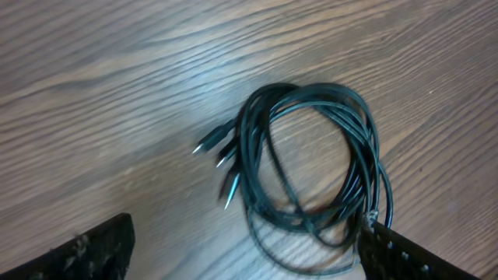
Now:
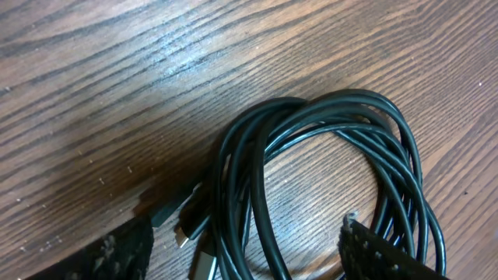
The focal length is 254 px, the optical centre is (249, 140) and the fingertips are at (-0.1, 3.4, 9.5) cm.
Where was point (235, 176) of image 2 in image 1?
[254, 122]
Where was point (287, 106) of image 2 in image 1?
[287, 88]
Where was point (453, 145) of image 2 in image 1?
[410, 132]
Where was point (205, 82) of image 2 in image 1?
[240, 71]
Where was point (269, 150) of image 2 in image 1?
[275, 111]
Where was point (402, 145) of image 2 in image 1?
[366, 124]
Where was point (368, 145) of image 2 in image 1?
[341, 120]
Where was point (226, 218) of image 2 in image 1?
[247, 145]
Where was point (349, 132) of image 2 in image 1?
[329, 111]
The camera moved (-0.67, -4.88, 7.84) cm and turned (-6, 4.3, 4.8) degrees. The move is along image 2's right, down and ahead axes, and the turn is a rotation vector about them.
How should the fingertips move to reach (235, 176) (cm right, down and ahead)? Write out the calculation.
Same point in image 1: (254, 122)
Lens distortion: small
Corrected for the turn = (254, 122) rotated by (6, -4.3, -4.8) degrees = (232, 95)
Parallax in y = 95 - 176 = -81 px
Pixels from centre = 95 - 140 = -45 px
Depth = (focal length × move down - pixels from centre × move ahead) / parallax = (254 × (-4.88) - (-45) × 7.84) / (-81) = (-1239.52 - (-352.8)) / (-81) = -886.72 / (-81) = 10.9 cm
Right of the camera = (x - centre x) × depth / focal length = (235 - 249) × 10.9 / 254 = -0.6 cm
Down from the camera = (y - centre y) × depth / focal length = (176 - 140) × 10.9 / 254 = 1.5 cm
From the fingertips = (right, down, depth) - fingertips = (-0.6, 1.5, 10.9) - (-0.1, 3.4, 9.5) = (-0.5, -1.9, 1.4) cm
Would closing now pinch that exact spot? no
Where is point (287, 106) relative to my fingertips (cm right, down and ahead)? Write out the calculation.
Same point in image 1: (287, 88)
Lens distortion: small
Corrected for the turn = (287, 88) rotated by (6, -4.3, -4.8) degrees = (263, 58)
Parallax in y = 58 - 106 = -48 px
Pixels from centre = 58 - 140 = -82 px
Depth = (focal length × move down - pixels from centre × move ahead) / parallax = (254 × (-4.88) - (-82) × 7.84) / (-48) = (-1239.52 - (-642.88)) / (-48) = -596.64 / (-48) = 12.4 cm
Right of the camera = (x - centre x) × depth / focal length = (287 - 249) × 12.4 / 254 = 1.9 cm
Down from the camera = (y - centre y) × depth / focal length = (106 - 140) × 12.4 / 254 = -1.7 cm
From the fingertips = (right, down, depth) - fingertips = (1.9, -1.7, 12.4) - (-0.1, 3.4, 9.5) = (2.0, -5.1, 2.9) cm
Would closing now pinch that exact spot? no
